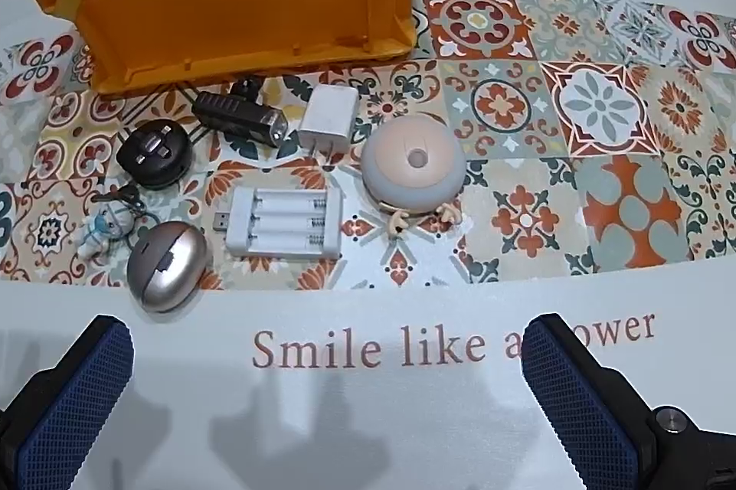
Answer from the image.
Q: Hey, how wide's the white adapter near (325,130) (inches)?
A: 1.5
Q: need distance the orange crate near (219,5) to the silver mouse near (168,261)
(Unit: inches)
A: 7.5
Q: Estimate depth: the white adapter near (325,130). (Unit: inches)
A: 13.1
